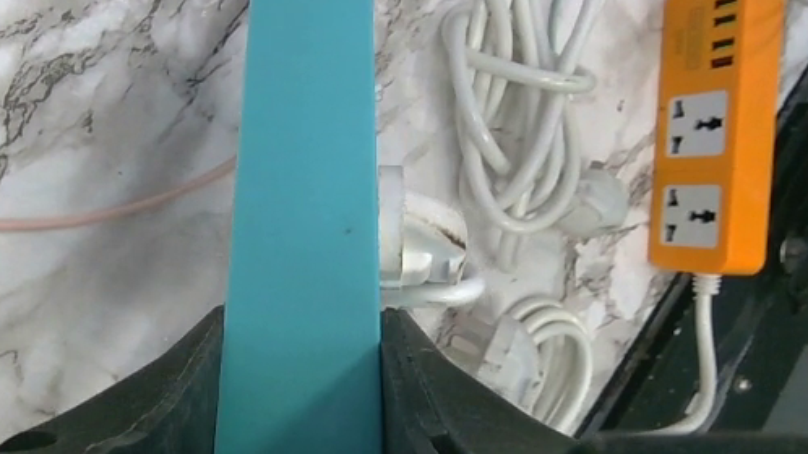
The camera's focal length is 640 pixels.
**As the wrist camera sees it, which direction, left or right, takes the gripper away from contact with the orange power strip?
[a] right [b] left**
b

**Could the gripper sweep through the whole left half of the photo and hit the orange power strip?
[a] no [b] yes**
a

